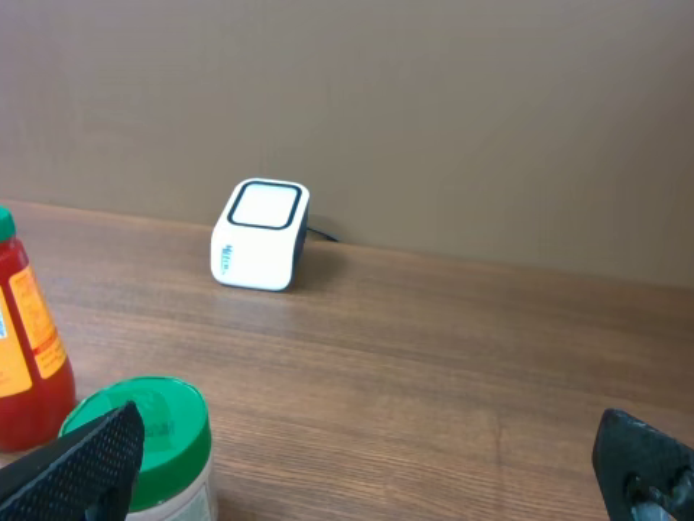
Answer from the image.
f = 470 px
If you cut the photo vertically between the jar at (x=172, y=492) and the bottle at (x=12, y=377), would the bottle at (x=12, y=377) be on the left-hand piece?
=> Yes.
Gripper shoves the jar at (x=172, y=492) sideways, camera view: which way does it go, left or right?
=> Left.
